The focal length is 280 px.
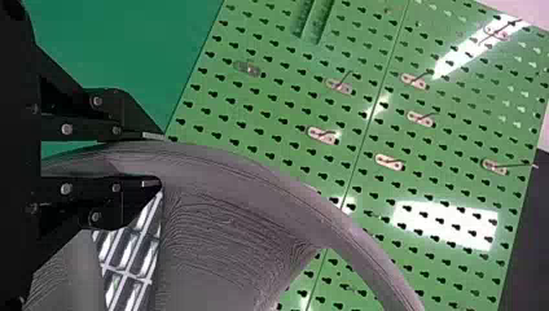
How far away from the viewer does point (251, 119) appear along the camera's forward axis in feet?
2.399

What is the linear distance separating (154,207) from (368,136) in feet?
1.819

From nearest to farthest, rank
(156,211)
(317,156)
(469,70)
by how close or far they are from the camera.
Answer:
1. (156,211)
2. (317,156)
3. (469,70)

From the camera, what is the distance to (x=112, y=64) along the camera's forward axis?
72.6 cm

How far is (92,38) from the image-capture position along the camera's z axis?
0.729 metres

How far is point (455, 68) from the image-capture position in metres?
0.805

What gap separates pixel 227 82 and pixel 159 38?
0.221m

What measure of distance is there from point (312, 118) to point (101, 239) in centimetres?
54.9

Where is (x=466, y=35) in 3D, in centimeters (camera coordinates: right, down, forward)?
(57.5, -36.2, 82.4)

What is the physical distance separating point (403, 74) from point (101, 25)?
0.835m

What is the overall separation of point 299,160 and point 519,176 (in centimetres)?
63.1

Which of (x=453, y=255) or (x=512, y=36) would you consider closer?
(x=453, y=255)

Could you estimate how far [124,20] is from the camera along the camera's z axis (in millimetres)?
745

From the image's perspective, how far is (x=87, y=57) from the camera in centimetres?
72.1

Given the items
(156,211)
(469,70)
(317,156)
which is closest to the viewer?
(156,211)

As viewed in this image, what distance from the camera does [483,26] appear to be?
0.834 m

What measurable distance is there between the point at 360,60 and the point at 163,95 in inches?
21.43

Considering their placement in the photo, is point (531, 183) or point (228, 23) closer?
point (228, 23)

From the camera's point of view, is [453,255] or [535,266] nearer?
[453,255]

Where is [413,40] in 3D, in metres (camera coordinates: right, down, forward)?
(0.405, -0.338, 0.803)

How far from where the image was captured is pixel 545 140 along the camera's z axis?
85.5 centimetres

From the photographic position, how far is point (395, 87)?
0.781 meters

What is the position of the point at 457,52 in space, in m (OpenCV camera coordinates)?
(0.540, -0.308, 0.813)
